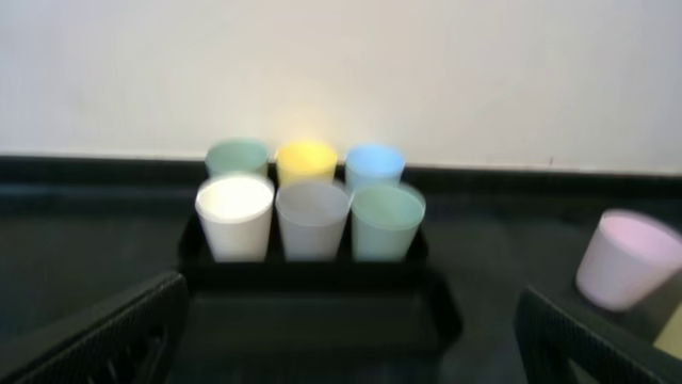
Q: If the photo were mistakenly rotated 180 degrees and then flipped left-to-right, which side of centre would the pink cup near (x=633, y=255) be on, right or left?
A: right
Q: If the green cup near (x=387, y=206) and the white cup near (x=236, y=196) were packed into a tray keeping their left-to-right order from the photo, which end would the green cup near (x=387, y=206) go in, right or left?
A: right
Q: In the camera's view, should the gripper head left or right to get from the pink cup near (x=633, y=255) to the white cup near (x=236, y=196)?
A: left
